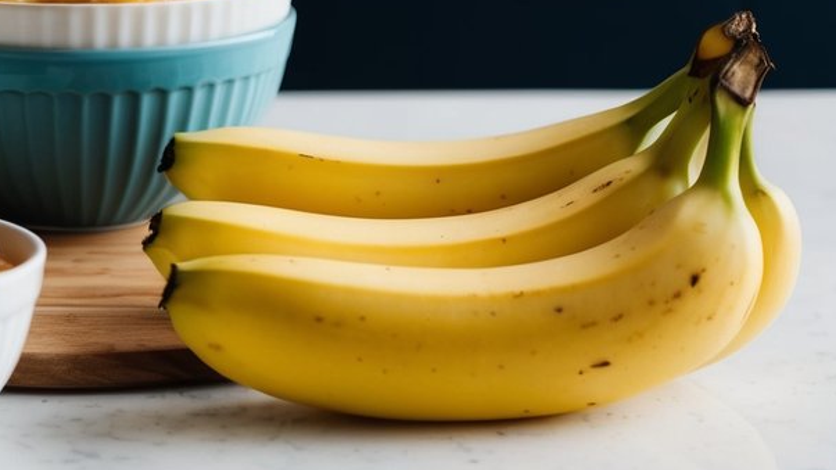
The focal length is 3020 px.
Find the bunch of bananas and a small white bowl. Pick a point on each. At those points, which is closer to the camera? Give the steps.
Bunch of bananas: at (483, 255), depth ≈ 99.7 cm
Small white bowl: at (79, 15), depth ≈ 110.7 cm
Comparison: 99.7 < 110.7
Closer to the camera: bunch of bananas
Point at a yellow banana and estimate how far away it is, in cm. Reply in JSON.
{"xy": [490, 314], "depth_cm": 94.5}
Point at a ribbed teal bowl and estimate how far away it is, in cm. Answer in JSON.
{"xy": [67, 115], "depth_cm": 111.5}
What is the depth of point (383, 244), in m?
0.998
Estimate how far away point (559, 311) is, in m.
0.946
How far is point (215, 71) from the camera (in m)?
1.123
